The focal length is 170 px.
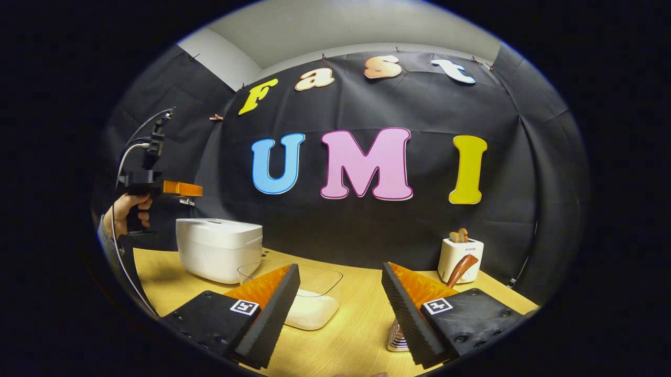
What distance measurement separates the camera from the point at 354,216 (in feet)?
2.14

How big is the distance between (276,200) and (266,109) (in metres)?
0.60

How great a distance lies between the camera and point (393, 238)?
613 mm

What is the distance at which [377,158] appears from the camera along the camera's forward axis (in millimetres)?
603

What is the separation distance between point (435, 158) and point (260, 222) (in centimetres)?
85.6

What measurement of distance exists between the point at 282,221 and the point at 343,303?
515mm

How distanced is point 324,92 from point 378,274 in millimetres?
978

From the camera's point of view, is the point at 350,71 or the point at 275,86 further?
the point at 275,86

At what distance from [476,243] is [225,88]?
5.965 feet

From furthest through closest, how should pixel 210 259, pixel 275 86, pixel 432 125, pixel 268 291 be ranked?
pixel 275 86, pixel 432 125, pixel 210 259, pixel 268 291

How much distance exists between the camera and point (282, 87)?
0.79 metres

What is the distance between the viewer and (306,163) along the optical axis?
0.69 meters

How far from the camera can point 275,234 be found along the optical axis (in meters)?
0.78

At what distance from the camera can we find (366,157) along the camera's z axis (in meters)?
0.61

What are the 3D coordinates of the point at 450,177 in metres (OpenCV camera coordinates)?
(0.420, -0.067, 0.524)

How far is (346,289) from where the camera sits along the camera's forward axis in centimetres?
45.2

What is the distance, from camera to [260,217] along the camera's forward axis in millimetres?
782

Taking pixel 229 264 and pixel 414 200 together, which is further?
pixel 414 200

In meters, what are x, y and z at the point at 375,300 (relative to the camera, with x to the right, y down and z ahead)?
(0.105, 0.337, 0.371)

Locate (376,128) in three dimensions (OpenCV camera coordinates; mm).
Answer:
(152, -296, 610)

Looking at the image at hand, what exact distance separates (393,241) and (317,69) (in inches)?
44.85

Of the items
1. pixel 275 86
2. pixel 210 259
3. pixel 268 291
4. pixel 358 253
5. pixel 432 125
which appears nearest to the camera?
pixel 268 291

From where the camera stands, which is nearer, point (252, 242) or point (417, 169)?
point (252, 242)
